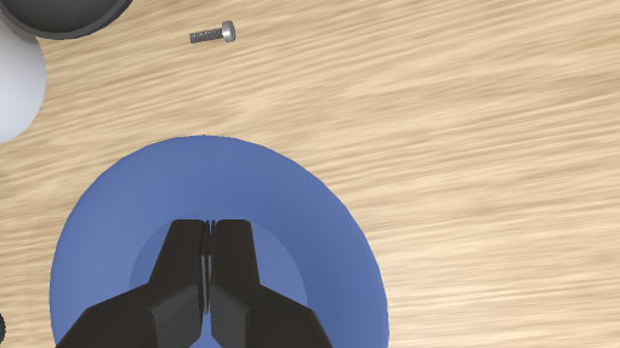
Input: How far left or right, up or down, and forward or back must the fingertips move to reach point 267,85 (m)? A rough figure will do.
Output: 0.02 m to the right, 0.01 m up, 0.12 m forward
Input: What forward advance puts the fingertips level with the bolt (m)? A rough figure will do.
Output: ~0.13 m
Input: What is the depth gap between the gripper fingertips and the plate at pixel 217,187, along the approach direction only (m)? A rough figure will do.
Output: ~0.10 m
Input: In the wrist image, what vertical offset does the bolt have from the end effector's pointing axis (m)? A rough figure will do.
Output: 0.03 m up
